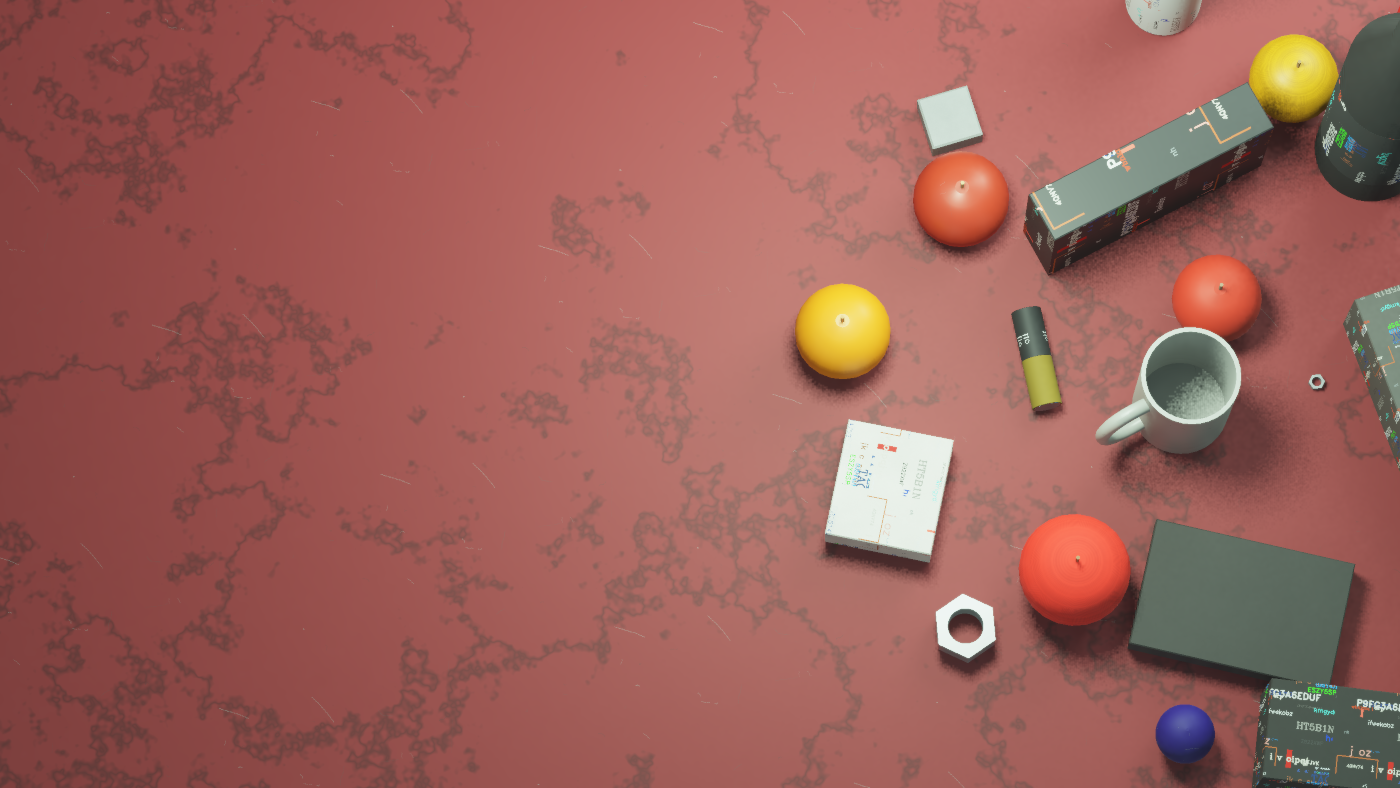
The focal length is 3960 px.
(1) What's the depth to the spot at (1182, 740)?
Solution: 264 centimetres
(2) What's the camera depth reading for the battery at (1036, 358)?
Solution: 272 centimetres
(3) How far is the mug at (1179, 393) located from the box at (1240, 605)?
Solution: 16 centimetres
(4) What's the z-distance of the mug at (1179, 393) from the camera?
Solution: 273 centimetres
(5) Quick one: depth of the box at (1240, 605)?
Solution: 268 centimetres
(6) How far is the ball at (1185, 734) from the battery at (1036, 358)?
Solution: 28 centimetres
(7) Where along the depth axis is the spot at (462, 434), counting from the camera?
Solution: 275 centimetres
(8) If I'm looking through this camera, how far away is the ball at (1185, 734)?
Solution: 264 centimetres
